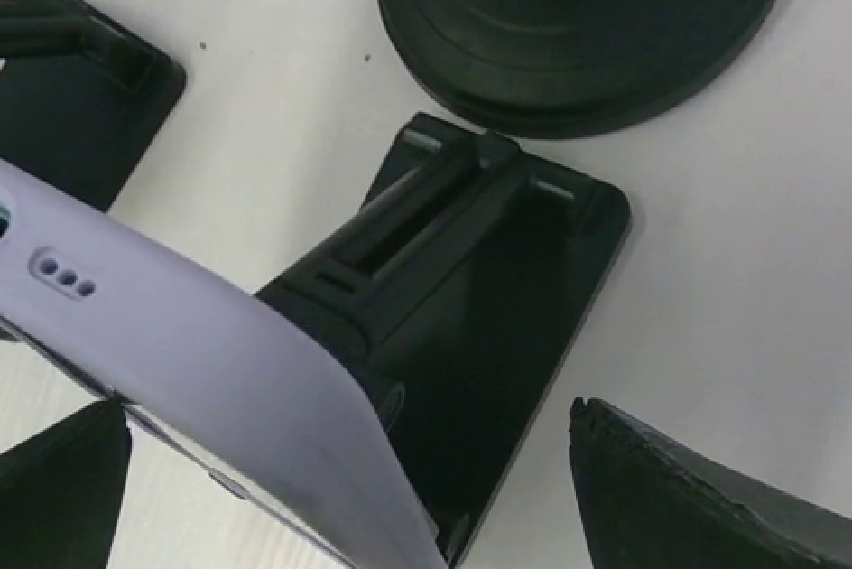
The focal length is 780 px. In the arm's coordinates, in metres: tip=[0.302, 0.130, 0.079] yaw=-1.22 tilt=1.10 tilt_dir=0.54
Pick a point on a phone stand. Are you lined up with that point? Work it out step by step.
Phone stand: pixel (490, 215)
Spot straight below the gripper: (431, 428)
Error right in the picture ≈ 0.024 m
Error up in the picture ≈ 0.047 m
Picture right, in the arm's axes = (cos(yaw), sin(yaw)) = (cos(-1.22), sin(-1.22)) = (0.344, -0.939)
Picture up, in the arm's axes = (-sin(yaw), cos(yaw)) = (0.939, 0.344)
Move = error right * picture right + error up * picture up = 0.024 * (0.344, -0.939) + 0.047 * (0.939, 0.344) = (0.052, -0.006) m
New position = tip + move = (0.302, 0.130) + (0.052, -0.006) = (0.354, 0.124) m
Length of the move = sqrt(0.052^2 + (-0.006)^2) = 0.052 m
Lined up (within 0.02 m)? 0.052 >= 0.02, so no
